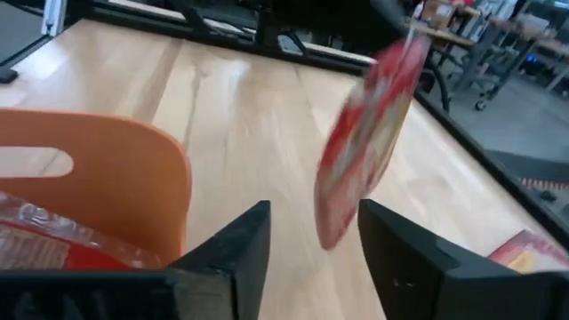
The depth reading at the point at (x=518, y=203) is 44.1 cm.
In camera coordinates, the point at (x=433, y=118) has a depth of 62.2 cm.
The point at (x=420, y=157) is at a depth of 47.2 cm.
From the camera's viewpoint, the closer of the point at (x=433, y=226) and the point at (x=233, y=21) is the point at (x=433, y=226).
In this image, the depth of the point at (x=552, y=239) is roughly 38.5 cm.
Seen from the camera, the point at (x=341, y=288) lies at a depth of 24.6 cm.
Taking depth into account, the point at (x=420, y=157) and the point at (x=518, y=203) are 15.9 cm apart.
